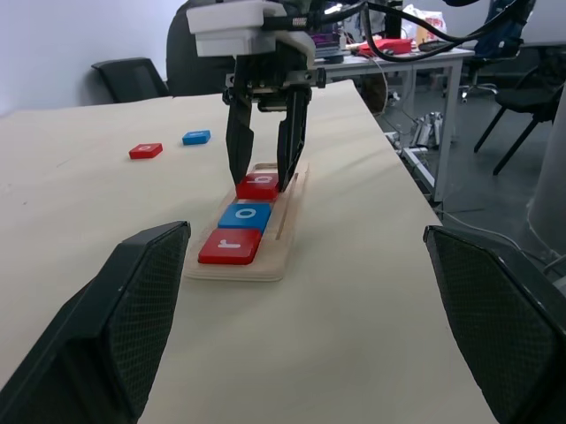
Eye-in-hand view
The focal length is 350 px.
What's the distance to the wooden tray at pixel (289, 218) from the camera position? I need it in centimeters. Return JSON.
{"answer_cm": 22.6}
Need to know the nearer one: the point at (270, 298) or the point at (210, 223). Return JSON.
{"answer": "point at (270, 298)"}
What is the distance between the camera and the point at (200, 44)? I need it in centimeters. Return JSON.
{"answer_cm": 20.8}
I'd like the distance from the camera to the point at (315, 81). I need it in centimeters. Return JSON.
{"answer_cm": 24.3}
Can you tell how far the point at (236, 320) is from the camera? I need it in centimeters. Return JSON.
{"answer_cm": 15.8}
